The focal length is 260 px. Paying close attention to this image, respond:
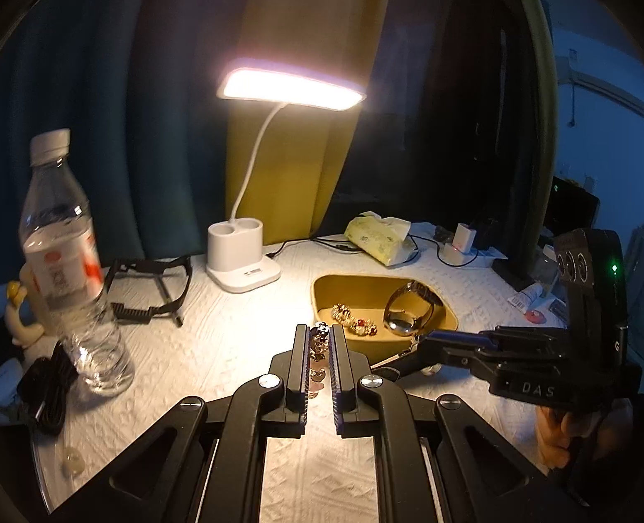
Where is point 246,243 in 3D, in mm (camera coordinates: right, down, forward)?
(-112, -27, 369)

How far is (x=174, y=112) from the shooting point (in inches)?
10.75

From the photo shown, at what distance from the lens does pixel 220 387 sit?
0.20m

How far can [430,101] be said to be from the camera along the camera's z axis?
852 mm

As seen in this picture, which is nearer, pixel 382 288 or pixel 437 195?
pixel 382 288

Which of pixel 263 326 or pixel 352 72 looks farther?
pixel 352 72

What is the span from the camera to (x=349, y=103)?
24.7 cm

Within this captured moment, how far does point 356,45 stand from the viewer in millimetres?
317

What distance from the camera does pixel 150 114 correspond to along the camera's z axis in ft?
0.83

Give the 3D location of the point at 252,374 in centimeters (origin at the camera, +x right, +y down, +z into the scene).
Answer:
(-6.7, 11.0, 22.5)

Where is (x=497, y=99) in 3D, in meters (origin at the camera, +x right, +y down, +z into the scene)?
(0.767, -0.709, 0.748)

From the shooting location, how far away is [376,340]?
8.58 inches

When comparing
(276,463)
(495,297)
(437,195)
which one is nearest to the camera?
(276,463)

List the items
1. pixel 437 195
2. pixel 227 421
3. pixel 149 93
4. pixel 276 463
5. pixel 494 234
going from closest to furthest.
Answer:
1. pixel 227 421
2. pixel 276 463
3. pixel 149 93
4. pixel 494 234
5. pixel 437 195

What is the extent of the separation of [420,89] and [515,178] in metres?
0.54

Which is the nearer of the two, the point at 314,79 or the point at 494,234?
the point at 314,79

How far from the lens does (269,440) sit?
16.7cm

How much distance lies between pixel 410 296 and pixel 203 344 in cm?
26.8

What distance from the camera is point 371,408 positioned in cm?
7.0

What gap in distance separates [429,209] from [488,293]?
44.3cm

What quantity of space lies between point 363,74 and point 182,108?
0.30m

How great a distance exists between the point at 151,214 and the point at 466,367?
0.44m

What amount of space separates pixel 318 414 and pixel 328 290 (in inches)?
6.17
